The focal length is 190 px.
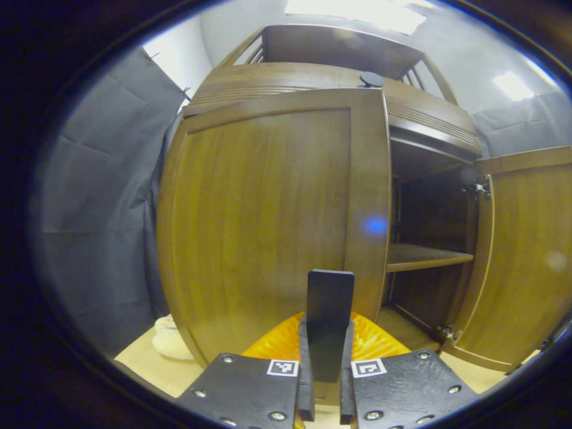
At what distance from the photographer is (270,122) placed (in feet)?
0.477

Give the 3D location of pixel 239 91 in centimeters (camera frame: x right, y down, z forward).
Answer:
(-6.2, -16.1, 17.4)

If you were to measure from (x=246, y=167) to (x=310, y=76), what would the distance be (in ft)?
0.540

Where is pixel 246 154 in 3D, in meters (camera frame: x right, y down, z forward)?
(-0.034, -0.056, 0.150)

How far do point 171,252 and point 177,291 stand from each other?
0.049 m

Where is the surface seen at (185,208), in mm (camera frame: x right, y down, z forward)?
(-98, -7, 167)

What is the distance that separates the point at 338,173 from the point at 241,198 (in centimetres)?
7.8

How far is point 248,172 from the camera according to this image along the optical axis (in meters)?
0.148

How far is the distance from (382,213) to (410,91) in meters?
0.255

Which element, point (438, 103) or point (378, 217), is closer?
point (378, 217)

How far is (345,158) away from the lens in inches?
4.92

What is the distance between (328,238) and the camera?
0.421ft

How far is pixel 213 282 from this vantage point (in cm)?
15.8

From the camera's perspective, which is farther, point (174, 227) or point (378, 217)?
point (174, 227)

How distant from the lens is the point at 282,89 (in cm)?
17.5

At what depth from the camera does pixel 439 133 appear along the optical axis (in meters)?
0.171

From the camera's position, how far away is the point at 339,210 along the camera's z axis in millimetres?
126

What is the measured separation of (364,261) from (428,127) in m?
0.220

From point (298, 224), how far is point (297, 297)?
6.4cm

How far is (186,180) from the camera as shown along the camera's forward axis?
0.168 m

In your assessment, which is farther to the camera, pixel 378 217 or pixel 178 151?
pixel 178 151
